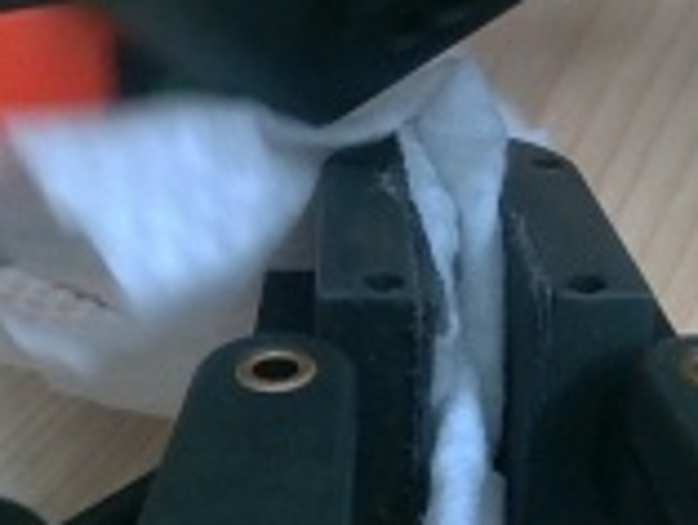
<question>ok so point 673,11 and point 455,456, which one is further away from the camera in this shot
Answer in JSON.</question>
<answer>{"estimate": "point 673,11"}</answer>
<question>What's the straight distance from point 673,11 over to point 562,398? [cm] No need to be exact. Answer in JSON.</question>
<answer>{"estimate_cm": 14}</answer>
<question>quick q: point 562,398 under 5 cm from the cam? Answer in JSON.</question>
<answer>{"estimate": false}</answer>
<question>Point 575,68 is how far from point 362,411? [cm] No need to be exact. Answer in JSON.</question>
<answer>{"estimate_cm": 12}</answer>
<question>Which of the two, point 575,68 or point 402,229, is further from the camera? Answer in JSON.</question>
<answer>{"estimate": "point 575,68"}</answer>
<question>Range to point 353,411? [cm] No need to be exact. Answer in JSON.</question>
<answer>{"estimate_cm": 8}</answer>
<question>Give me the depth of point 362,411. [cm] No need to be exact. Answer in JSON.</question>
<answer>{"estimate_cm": 9}</answer>
